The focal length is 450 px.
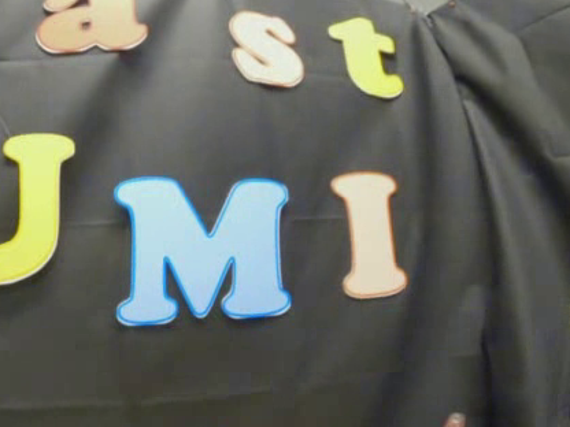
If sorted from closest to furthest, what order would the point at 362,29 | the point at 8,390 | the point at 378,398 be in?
the point at 8,390 → the point at 378,398 → the point at 362,29

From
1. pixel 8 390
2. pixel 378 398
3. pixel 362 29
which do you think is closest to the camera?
pixel 8 390

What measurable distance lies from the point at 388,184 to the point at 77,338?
0.783 m

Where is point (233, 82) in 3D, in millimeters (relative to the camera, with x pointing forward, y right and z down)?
(945, -94, -329)

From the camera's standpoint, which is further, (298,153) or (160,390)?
(298,153)

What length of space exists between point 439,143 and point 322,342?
0.614 meters

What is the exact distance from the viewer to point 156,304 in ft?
2.562

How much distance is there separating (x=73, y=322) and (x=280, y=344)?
43.2 centimetres

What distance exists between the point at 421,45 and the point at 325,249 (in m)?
0.723

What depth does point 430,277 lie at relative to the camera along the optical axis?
995 millimetres

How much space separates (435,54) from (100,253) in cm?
106.5

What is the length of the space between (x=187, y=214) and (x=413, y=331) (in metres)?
0.599

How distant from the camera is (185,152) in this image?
0.867m

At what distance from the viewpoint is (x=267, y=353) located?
0.879 metres

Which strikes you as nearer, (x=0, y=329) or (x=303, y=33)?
(x=0, y=329)

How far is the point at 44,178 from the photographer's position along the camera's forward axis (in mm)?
739

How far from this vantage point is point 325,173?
100.2 centimetres

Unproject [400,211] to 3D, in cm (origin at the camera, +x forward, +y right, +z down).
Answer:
(102.7, 28.1, -1.1)

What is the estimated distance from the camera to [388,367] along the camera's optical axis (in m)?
0.966

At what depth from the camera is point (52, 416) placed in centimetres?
66.8

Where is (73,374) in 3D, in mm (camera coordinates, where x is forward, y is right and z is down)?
(703, -382, 351)

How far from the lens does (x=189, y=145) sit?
34.37 inches

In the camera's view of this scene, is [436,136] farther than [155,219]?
Yes
